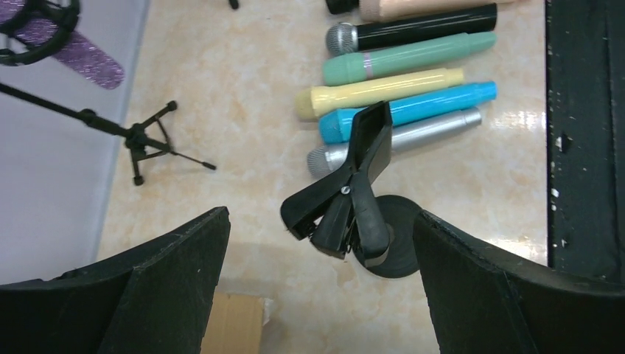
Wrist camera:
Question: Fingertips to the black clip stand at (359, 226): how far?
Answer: 23 millimeters

